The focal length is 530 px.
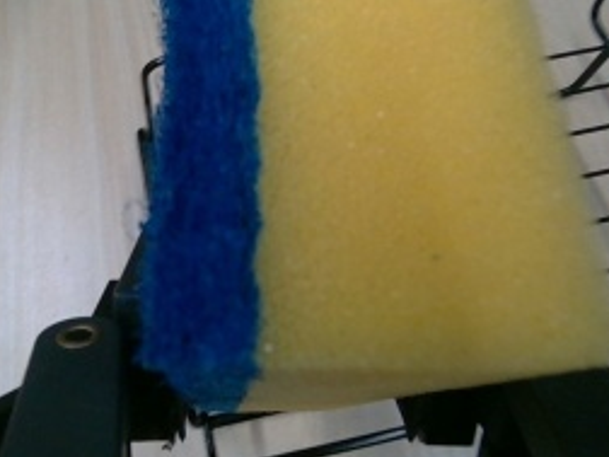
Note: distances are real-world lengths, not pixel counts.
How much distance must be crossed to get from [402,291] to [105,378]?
0.037 m

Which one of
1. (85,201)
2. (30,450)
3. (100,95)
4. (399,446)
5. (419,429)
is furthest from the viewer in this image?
(100,95)

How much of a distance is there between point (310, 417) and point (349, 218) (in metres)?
0.163

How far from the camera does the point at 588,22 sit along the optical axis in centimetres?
28.3

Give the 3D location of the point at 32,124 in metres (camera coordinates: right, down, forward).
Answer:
(-0.134, -0.051, 0.242)

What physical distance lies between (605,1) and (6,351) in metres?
0.334

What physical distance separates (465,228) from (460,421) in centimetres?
3.4

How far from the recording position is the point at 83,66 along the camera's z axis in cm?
25.7

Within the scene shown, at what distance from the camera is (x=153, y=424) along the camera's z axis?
0.074 meters

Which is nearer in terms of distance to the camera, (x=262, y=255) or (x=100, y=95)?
(x=262, y=255)

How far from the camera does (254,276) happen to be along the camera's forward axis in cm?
5.4

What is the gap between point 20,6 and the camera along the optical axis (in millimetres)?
270

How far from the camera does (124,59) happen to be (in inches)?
10.22

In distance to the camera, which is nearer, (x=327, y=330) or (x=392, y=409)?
(x=327, y=330)

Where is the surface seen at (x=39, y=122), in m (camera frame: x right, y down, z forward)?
(-0.131, -0.053, 0.243)

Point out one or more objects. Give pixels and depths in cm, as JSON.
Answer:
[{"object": "sponge", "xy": [392, 148], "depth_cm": 6.0}]

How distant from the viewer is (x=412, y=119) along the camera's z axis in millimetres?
61

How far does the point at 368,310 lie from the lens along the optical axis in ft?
0.184
